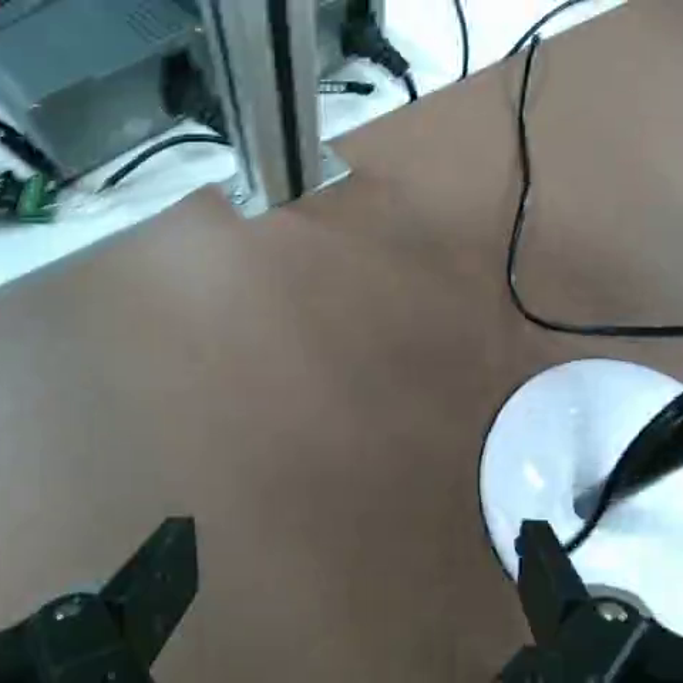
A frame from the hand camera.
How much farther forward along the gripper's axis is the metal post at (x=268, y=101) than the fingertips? 138 mm.
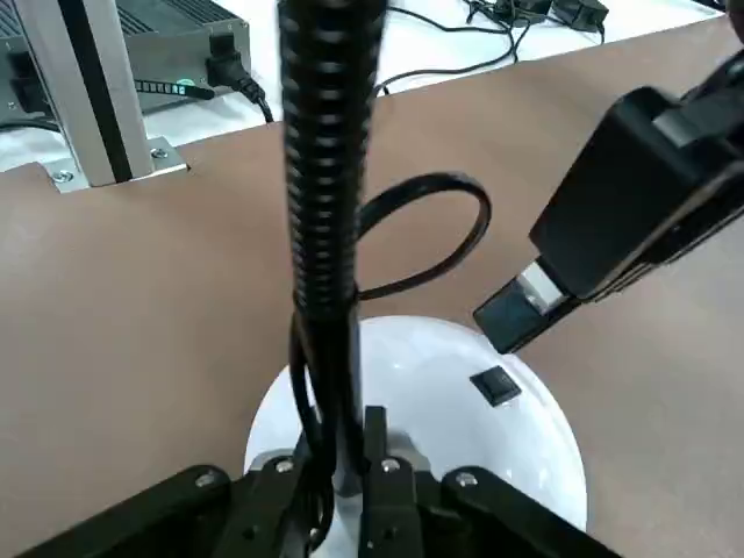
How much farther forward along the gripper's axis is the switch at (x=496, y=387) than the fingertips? 50 mm.
